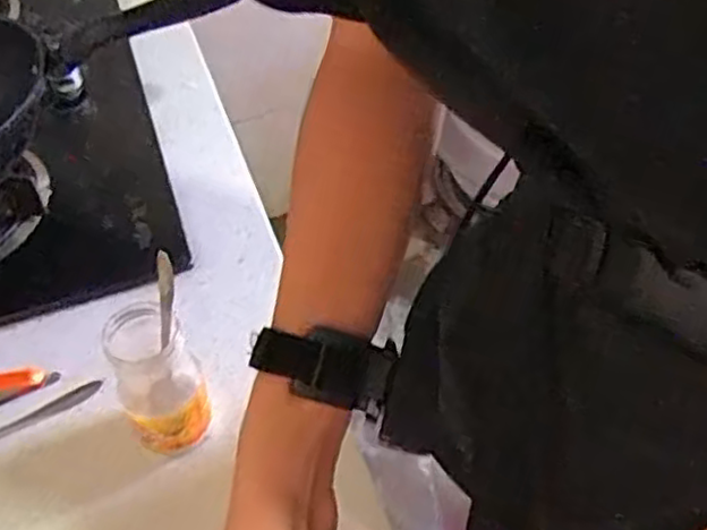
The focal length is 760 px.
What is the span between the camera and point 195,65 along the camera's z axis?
0.95 m

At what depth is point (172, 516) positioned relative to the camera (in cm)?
55.7

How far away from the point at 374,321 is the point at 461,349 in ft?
0.16

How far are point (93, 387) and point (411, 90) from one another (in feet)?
1.26

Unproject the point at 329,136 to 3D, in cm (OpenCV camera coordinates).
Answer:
(-1.3, -6.9, 40.2)

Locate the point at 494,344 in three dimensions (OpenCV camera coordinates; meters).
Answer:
(0.068, 0.039, 0.375)

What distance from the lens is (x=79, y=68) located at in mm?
852

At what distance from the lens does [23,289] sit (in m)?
0.70

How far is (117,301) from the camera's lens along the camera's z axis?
0.68 m

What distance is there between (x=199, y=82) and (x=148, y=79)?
0.07 m

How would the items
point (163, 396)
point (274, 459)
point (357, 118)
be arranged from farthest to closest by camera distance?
point (163, 396) → point (357, 118) → point (274, 459)

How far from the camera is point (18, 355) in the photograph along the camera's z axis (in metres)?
0.64

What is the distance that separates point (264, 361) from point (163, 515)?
240 millimetres

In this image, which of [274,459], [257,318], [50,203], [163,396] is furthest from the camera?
[50,203]

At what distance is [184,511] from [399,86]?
0.35m

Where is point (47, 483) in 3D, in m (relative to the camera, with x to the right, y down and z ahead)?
(-0.233, 0.165, 0.573)

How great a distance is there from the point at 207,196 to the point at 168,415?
0.28 meters

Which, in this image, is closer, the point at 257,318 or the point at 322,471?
the point at 322,471

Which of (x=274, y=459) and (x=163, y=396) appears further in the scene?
(x=163, y=396)

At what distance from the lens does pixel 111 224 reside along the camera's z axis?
0.75m

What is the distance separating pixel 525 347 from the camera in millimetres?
369

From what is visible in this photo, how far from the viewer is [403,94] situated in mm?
397

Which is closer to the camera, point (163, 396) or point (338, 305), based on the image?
point (338, 305)
